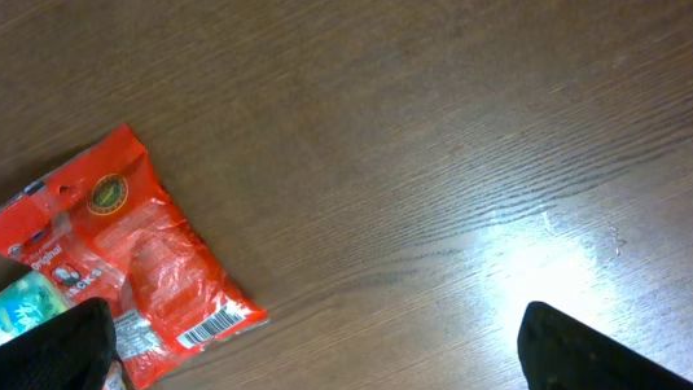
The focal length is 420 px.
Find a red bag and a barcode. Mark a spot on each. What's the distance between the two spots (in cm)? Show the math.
Red bag: at (92, 226), depth ≈ 26.6 cm
Barcode: at (228, 318), depth ≈ 28.5 cm
Gap in the image plane ≈ 10.5 cm
Depth gap = 28.5 - 26.6 = 1.9 cm
Straight-line distance = √(gap in the image plane² + depth gap²) = √(10.5² + 1.9²) = 10.7 cm
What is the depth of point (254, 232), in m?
0.303
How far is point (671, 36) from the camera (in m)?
0.285
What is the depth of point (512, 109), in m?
0.291
